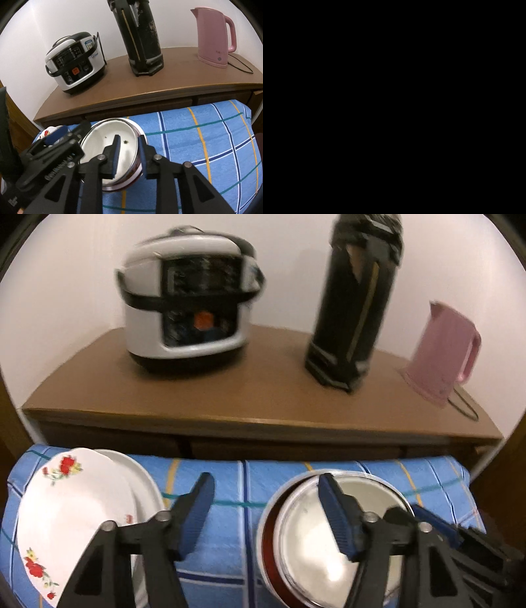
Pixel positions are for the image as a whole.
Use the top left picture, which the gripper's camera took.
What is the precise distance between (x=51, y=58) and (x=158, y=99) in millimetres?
339

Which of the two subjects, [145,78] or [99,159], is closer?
[99,159]

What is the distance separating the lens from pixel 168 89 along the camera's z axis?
8.35 inches

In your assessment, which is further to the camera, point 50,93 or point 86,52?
point 50,93

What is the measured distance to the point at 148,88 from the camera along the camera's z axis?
0.769ft

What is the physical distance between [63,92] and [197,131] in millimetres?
534

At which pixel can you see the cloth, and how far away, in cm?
(197, 139), 15.8 cm

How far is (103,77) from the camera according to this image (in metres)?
0.352

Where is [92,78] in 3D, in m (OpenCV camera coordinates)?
(-0.123, -0.115, 0.312)

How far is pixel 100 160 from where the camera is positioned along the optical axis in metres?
0.072

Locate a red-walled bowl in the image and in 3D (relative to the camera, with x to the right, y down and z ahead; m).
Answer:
[131, 180], at (0.004, 0.084, 0.104)

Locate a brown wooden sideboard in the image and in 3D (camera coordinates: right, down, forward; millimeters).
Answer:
(164, 79), at (95, -87, 242)

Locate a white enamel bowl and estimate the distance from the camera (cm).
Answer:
(101, 139), 16.6 cm

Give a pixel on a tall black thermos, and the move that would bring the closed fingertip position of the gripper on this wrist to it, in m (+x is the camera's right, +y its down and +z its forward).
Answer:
[139, 38], offset (0.027, -0.216, 0.064)

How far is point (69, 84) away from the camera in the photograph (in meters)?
0.288

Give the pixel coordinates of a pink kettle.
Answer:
(215, 36)

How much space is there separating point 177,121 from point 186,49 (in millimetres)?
441

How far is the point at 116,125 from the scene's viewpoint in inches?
6.33

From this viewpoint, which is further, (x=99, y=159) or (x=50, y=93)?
(x=50, y=93)

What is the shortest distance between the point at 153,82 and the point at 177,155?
0.181 m

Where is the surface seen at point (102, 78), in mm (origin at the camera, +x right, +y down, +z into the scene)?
(-94, -128, 352)

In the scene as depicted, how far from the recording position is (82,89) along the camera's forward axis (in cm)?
34.4

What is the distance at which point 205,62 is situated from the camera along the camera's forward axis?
9.97 inches
